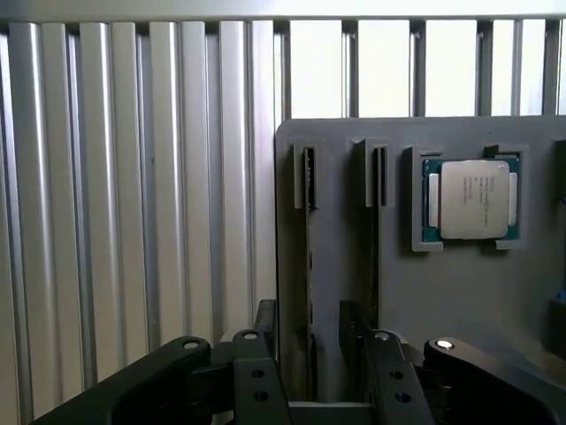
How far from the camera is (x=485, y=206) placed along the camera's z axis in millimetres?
186

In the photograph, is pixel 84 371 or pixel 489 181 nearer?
pixel 489 181

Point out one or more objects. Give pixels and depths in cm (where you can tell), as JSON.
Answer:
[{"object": "grey holder", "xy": [461, 301], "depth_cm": 20.5}, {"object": "thin green ram stick", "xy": [309, 222]}]

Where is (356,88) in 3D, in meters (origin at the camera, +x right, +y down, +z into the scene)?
(0.044, -0.076, 0.204)

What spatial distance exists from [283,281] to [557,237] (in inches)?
6.45

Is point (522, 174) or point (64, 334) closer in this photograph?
point (522, 174)

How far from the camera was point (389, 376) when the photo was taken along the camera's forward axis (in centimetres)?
8.3

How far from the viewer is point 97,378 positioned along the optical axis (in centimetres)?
21.3

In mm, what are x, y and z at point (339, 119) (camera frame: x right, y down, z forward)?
(33, -56, 199)

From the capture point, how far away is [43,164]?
0.670 feet

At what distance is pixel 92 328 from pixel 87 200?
79 millimetres

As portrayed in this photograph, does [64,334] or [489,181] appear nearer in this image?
[489,181]

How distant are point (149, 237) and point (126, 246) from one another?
0.014 metres

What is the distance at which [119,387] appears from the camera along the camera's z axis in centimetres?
8.1

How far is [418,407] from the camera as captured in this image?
0.071 m

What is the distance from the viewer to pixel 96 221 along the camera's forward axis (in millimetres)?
207

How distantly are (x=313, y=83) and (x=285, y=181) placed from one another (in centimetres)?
5.9

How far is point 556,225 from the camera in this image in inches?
7.97
